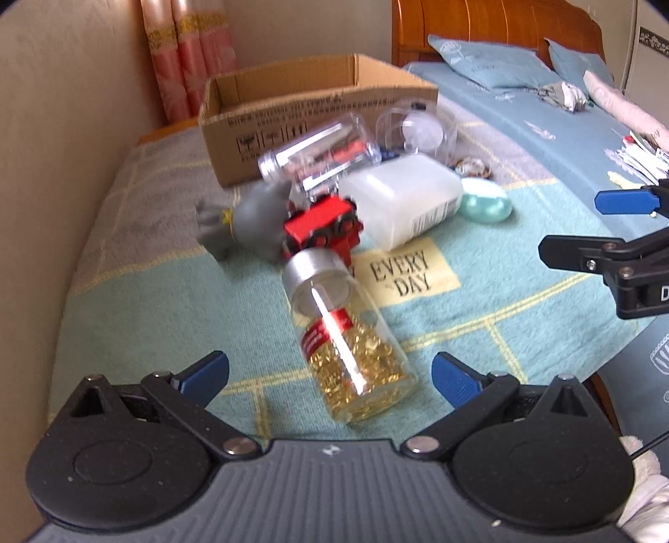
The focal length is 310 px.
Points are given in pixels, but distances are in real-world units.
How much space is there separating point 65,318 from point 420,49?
1473mm

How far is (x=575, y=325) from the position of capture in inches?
6.98

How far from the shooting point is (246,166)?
0.939 feet

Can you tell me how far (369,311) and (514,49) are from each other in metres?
1.67

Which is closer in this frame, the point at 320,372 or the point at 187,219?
the point at 320,372

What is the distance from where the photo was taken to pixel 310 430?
152 mm

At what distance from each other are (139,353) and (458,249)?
0.25 metres

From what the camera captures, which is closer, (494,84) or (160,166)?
(160,166)

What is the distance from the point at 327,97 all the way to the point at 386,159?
3.26 inches

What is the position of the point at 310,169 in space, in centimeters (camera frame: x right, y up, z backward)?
(-1.7, 9.0, -24.0)

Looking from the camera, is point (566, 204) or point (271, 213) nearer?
point (271, 213)

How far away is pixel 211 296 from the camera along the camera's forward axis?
0.21 meters

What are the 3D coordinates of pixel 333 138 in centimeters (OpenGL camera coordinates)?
(0.1, 11.4, -23.0)

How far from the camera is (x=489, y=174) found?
0.29 metres

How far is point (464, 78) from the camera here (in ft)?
3.04

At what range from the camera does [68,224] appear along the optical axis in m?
0.25

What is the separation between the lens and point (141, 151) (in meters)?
0.39

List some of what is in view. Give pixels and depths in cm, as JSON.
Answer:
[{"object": "blanket", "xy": [138, 317], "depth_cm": 20.4}]
